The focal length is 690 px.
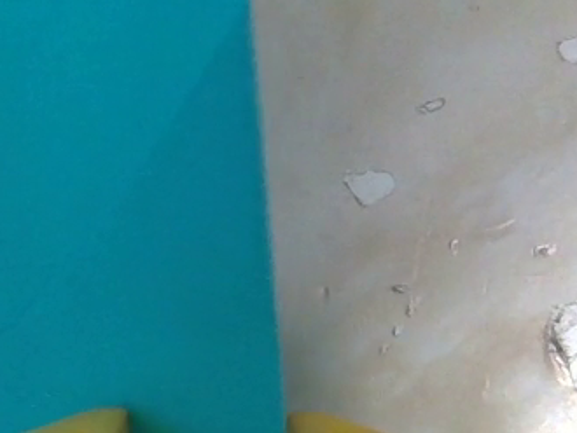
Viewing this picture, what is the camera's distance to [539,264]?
0.114m

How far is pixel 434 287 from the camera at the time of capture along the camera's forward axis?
0.116 metres

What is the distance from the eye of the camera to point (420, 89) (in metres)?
0.115

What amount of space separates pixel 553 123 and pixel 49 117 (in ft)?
0.266

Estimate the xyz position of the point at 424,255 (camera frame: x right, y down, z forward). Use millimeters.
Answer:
(22, 6, 116)

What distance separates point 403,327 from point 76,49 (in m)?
0.071

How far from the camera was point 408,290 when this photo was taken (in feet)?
0.382

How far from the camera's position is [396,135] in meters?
0.115

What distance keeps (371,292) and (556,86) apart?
1.72 inches

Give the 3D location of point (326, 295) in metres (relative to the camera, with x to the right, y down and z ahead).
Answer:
(0.006, 0.013, 0.118)

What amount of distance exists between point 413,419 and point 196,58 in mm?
69

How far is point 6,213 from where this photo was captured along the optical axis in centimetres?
11.4

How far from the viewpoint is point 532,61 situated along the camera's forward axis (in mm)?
113

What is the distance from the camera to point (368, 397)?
4.65 inches

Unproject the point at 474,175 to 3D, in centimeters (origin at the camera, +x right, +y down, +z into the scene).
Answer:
(2.9, -0.7, 11.4)

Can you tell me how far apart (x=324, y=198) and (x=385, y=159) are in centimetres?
1.2

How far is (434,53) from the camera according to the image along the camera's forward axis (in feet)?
0.374
